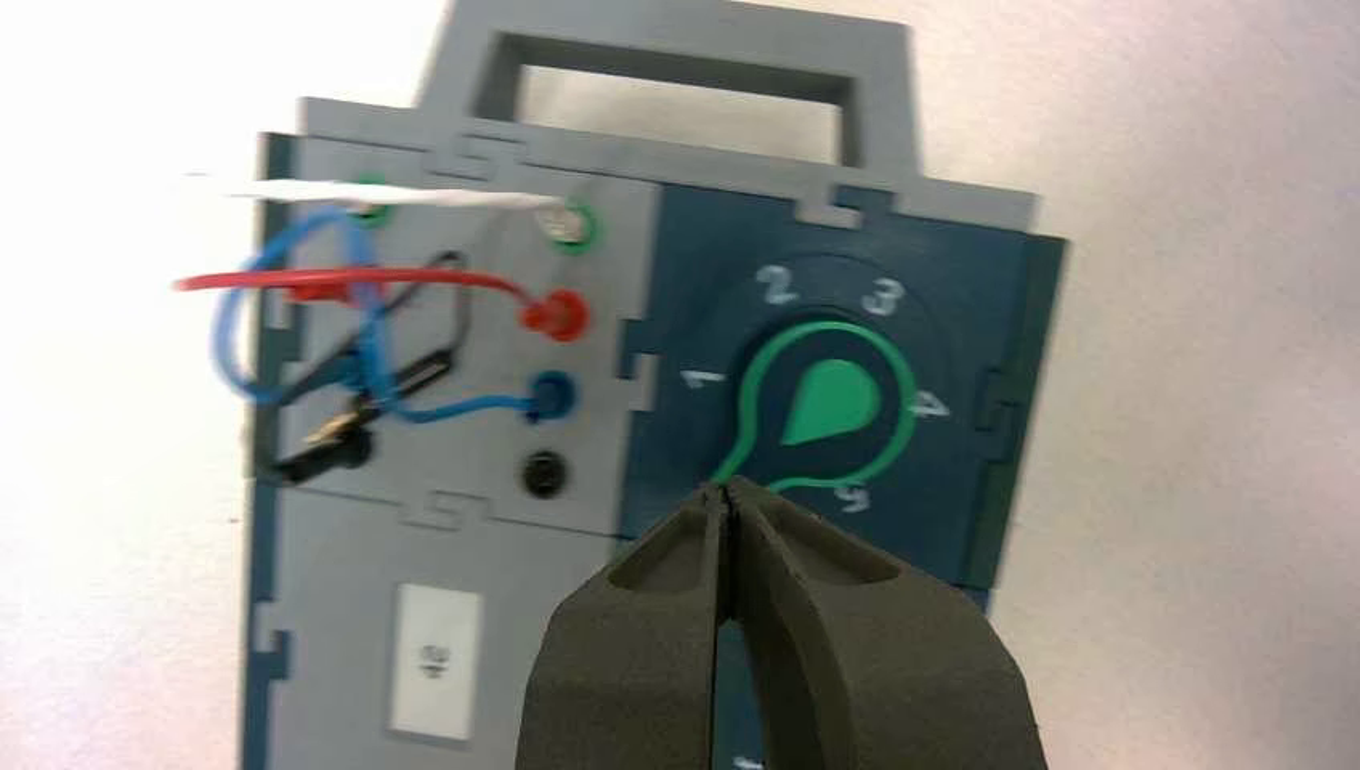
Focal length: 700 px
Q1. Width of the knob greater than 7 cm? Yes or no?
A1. no

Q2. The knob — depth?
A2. I'd estimate 16.9 cm.

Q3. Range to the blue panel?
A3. 18.6 cm, roughly.

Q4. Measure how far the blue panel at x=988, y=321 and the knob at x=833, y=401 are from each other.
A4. Close to 5.3 cm.

